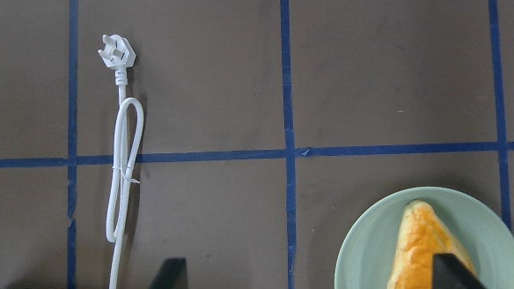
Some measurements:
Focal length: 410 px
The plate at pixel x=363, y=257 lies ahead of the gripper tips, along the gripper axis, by 27.1 cm.
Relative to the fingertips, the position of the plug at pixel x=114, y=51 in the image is higher.
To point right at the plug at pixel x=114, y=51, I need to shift 18.8 cm left and 10.3 cm up.
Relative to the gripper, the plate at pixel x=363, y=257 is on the right.
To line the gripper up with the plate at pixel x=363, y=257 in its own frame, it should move 8.0 cm right and 11.9 cm down.
